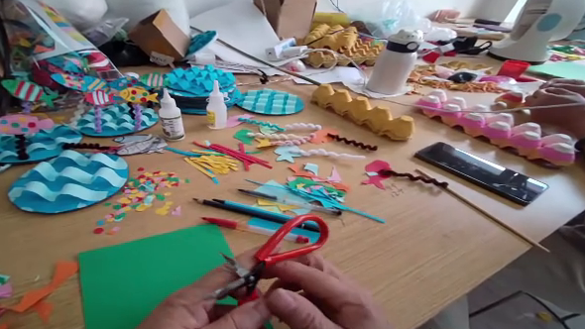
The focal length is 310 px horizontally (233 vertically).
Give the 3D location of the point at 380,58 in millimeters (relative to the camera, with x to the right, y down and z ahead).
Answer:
(200, -328, 742)

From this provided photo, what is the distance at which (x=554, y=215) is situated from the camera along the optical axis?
455mm

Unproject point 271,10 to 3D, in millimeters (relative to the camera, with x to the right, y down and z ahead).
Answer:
(-72, -677, 1001)

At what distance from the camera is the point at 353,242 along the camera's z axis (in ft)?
1.19

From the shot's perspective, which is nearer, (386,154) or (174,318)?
(174,318)

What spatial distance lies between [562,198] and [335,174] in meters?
0.31

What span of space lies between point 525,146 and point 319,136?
34.1 cm

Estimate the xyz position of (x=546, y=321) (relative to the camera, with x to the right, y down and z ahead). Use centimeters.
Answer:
(76.4, 63.2, 108.3)

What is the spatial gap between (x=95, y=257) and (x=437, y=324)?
0.82 m

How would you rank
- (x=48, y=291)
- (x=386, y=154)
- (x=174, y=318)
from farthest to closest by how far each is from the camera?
(x=386, y=154) → (x=48, y=291) → (x=174, y=318)

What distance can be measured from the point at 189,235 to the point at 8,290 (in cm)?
17.2

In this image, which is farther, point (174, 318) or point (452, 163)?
point (452, 163)

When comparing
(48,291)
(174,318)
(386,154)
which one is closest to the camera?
(174,318)

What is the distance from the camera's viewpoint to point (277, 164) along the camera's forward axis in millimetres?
470

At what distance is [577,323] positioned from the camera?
1.10 m

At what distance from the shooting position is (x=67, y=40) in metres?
0.51

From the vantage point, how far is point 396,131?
0.56m

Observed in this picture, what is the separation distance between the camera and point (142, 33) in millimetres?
760

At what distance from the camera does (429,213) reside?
0.43 meters

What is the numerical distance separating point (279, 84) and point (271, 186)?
0.46 metres

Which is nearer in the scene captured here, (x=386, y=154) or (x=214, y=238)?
(x=214, y=238)

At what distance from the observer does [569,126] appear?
2.152ft

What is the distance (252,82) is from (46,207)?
56.4 centimetres
